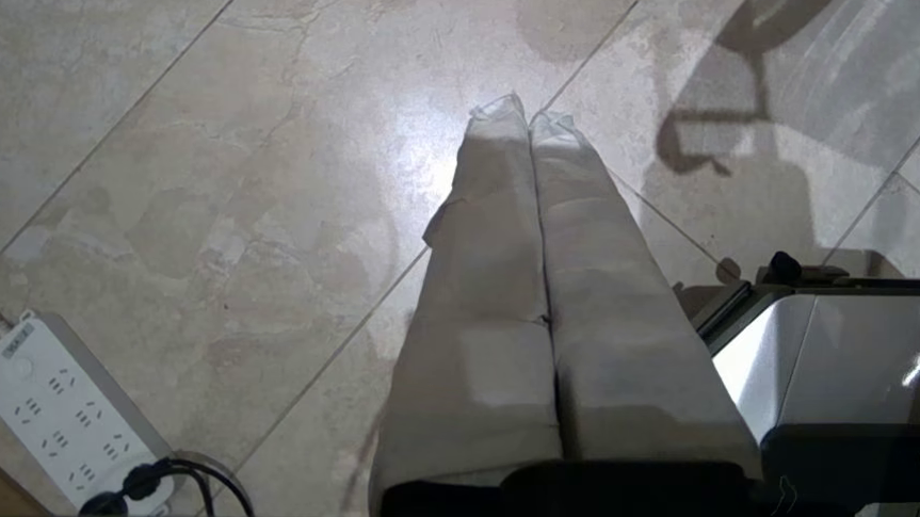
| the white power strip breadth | 10.7 cm. |
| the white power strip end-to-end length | 19.0 cm. |
